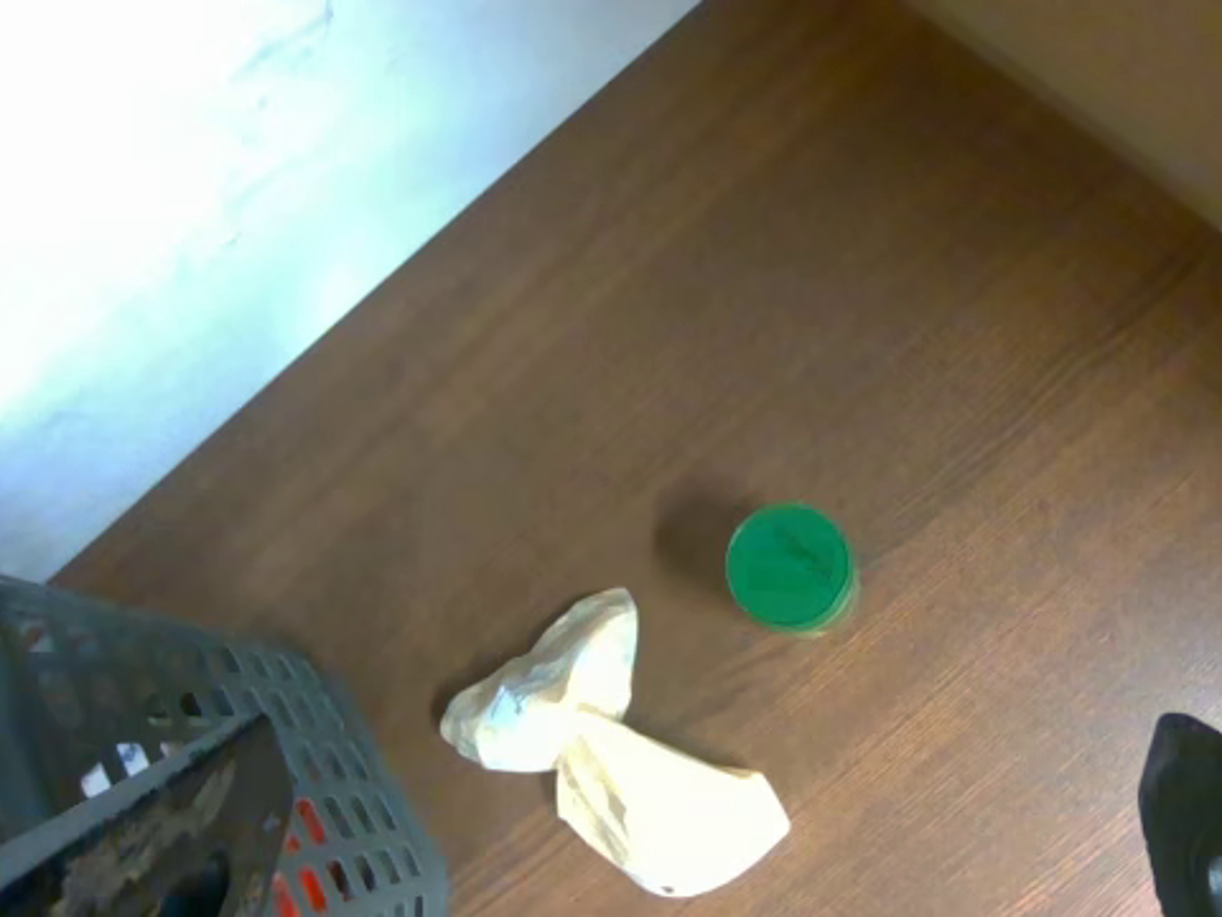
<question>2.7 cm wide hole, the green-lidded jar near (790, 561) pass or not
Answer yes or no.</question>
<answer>no</answer>
